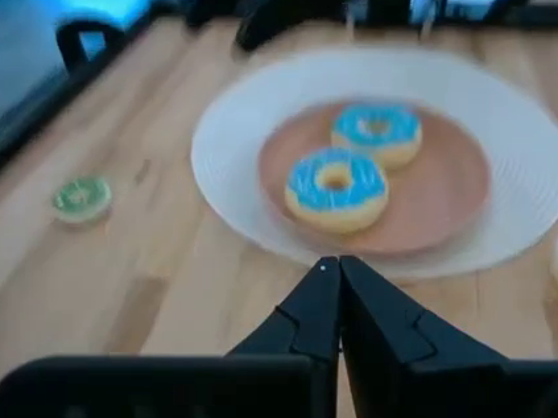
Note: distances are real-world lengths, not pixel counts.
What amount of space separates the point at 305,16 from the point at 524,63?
387 millimetres

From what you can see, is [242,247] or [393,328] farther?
[242,247]

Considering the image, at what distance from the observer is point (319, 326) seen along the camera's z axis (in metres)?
0.07

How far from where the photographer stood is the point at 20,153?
1.497 feet

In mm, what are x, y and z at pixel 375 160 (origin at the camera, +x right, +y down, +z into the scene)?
(83, -42, 362)

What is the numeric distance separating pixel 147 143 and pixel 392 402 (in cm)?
43.0

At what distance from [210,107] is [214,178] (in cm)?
12.5

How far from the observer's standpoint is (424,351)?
60 mm

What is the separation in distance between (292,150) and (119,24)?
1.245ft

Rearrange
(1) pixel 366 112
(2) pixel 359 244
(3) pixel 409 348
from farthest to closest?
(1) pixel 366 112
(2) pixel 359 244
(3) pixel 409 348

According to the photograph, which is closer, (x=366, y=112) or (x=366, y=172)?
(x=366, y=172)

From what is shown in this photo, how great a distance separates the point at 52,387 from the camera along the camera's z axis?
3.6 cm

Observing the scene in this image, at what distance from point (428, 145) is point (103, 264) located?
0.976 ft

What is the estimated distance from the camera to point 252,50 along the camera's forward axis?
26.4 cm

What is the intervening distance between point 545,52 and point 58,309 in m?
0.61

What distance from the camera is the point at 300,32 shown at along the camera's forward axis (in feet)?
2.03

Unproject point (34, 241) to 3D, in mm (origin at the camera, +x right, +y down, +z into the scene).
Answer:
(-202, 27, 365)

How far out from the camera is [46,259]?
35.1cm

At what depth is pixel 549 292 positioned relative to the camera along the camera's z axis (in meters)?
0.29

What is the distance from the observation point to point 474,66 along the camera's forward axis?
1.670 ft

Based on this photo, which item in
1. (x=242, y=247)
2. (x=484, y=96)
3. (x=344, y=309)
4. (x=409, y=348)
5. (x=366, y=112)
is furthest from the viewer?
(x=484, y=96)

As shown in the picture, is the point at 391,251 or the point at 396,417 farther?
the point at 391,251

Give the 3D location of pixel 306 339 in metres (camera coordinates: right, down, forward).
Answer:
(0.004, 0.019, 0.064)
